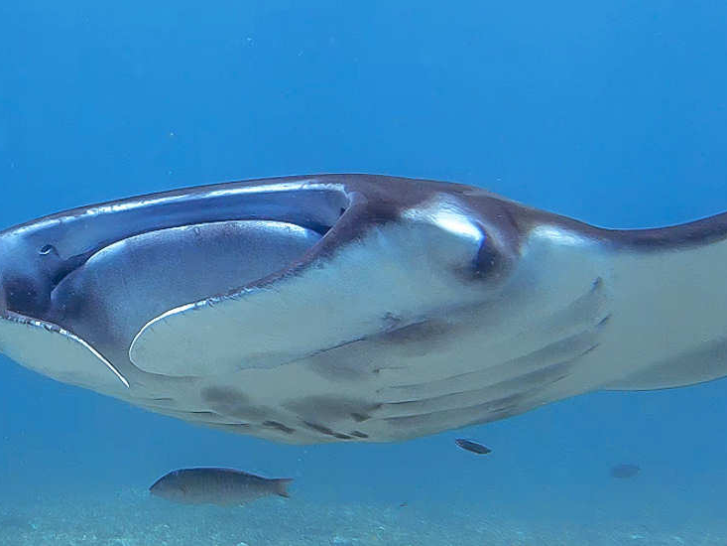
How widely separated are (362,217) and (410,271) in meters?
0.16

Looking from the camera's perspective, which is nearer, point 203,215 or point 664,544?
point 203,215

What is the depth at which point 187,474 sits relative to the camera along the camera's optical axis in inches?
166

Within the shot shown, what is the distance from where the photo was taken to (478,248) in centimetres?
153

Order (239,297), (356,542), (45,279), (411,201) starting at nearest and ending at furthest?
(239,297)
(411,201)
(45,279)
(356,542)

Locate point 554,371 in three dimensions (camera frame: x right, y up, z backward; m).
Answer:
(0.45, -0.24, -2.24)

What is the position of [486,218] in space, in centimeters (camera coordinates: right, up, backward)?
(21, 10, -159)

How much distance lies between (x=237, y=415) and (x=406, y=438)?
0.65 m

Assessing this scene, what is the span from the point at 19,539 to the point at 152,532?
127 cm

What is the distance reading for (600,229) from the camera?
65.8 inches

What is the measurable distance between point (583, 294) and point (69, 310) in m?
1.07

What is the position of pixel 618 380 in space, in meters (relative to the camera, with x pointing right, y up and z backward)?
(0.68, -0.30, -2.61)

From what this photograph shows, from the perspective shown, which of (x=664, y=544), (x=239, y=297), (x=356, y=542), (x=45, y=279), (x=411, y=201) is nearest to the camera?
(x=239, y=297)

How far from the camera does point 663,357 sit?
240 cm

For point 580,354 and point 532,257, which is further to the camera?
point 580,354

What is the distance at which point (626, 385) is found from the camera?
2.74 meters

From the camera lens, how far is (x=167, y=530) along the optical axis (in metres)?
8.03

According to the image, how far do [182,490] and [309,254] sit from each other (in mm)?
3218

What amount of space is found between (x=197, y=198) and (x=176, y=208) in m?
0.06

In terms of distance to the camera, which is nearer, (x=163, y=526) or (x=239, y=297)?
(x=239, y=297)

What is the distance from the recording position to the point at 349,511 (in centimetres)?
1009

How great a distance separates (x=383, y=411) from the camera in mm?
2264

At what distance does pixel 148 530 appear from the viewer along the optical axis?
26.5ft
